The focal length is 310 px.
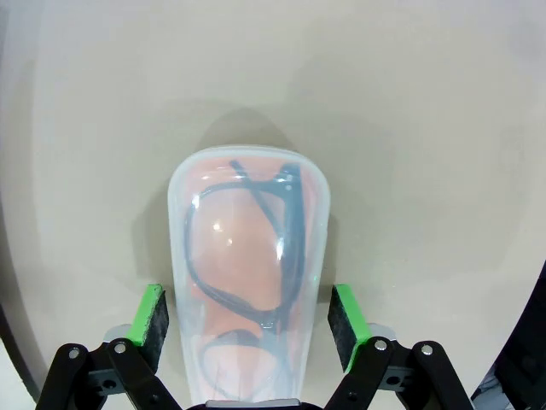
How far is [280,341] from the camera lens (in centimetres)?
14.1

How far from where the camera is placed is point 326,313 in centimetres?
15.9

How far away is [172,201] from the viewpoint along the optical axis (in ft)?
0.417

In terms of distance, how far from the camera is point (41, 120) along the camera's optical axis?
0.367ft

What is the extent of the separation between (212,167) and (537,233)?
0.217m

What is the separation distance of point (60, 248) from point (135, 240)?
0.047 meters

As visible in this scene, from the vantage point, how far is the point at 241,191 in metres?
0.126

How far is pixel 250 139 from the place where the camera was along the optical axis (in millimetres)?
126

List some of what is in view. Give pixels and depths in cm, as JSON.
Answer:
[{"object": "pink case", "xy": [248, 239], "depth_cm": 13.1}]

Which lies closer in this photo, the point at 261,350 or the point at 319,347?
the point at 261,350

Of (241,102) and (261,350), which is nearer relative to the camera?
(241,102)

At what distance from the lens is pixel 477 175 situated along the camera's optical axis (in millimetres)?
140

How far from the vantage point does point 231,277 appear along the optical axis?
0.135 meters

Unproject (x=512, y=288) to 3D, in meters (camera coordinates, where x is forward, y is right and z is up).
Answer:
(0.172, 0.174, -0.056)

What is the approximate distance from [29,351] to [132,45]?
21.1 cm

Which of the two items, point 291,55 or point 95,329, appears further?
point 95,329

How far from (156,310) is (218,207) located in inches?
1.98

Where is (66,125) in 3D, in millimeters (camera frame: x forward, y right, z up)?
(115, -94, 39)
